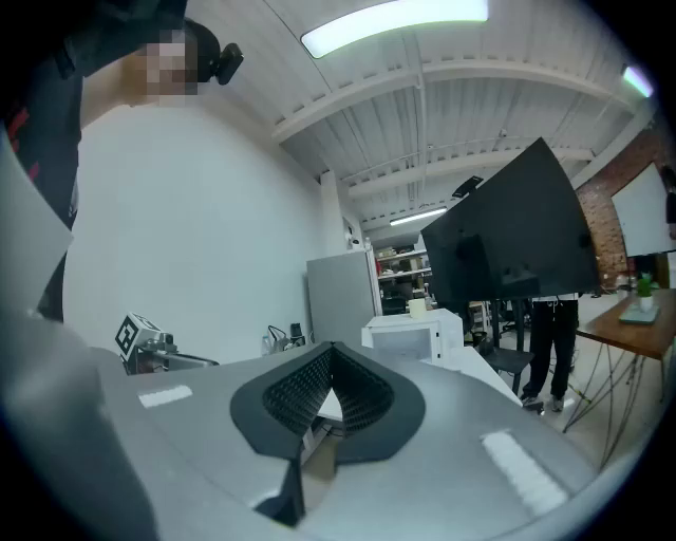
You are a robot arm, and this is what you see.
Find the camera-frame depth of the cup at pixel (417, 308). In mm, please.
770 millimetres.
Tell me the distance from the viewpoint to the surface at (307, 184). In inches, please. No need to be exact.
74 inches.
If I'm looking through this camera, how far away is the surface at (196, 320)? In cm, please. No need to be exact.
60 centimetres.
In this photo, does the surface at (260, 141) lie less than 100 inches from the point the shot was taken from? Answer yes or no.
Yes.
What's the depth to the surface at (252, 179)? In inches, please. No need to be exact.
43 inches.
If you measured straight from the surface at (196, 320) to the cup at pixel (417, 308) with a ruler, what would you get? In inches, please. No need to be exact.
44 inches.
